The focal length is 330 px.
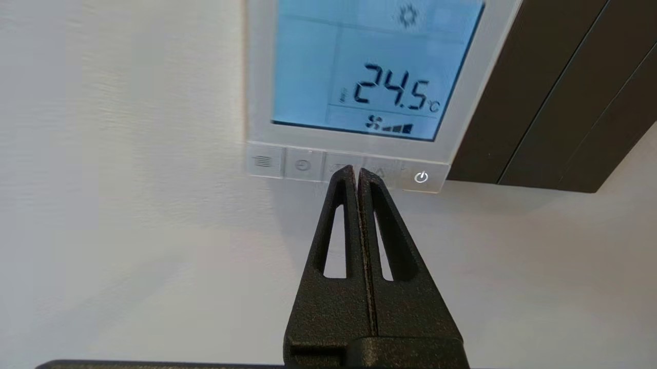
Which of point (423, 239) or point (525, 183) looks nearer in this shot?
point (525, 183)

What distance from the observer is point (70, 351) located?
0.743ft

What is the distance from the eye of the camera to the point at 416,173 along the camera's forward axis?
136 millimetres

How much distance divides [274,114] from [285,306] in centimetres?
14.2

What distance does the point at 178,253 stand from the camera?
0.607 feet

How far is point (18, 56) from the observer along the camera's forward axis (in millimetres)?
121

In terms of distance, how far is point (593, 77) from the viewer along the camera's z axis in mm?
125

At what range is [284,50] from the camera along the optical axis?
0.11 metres

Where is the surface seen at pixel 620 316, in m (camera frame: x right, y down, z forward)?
(0.209, 0.091, 0.237)

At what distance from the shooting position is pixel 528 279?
20.6 cm

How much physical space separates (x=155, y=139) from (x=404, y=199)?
4.60 inches

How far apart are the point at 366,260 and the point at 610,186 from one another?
15.2cm

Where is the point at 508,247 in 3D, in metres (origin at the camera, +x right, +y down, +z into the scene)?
(0.102, 0.033, 0.188)

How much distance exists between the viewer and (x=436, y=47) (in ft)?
0.36

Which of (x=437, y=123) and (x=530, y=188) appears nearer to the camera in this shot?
(x=437, y=123)

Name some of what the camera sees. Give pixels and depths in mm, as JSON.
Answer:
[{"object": "power button", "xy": [421, 177], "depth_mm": 138}]

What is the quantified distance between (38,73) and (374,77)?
0.411 feet

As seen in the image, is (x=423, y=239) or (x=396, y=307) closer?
(x=396, y=307)
